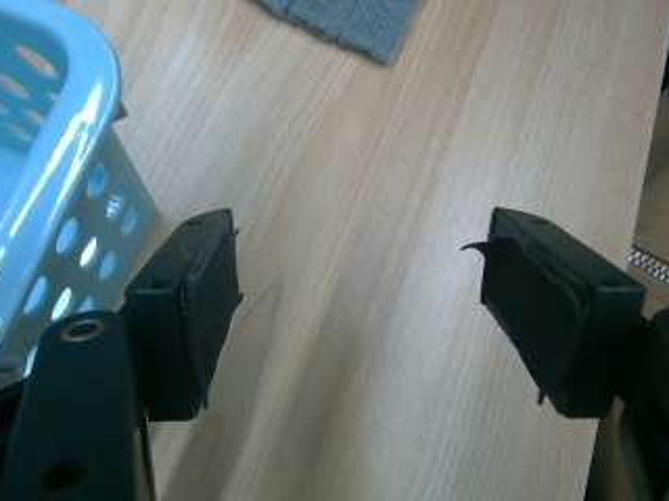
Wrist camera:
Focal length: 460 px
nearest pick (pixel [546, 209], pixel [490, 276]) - pixel [490, 276]
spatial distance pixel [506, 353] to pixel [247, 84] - 5.7 inches
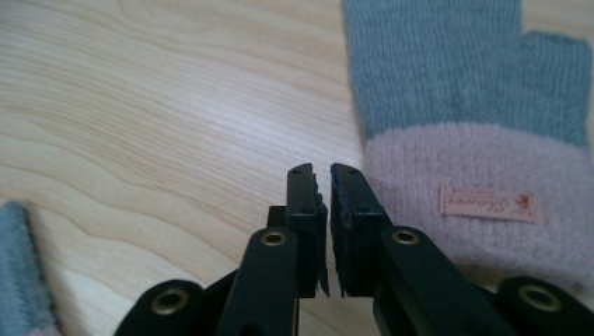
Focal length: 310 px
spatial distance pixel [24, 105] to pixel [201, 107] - 4.2 inches
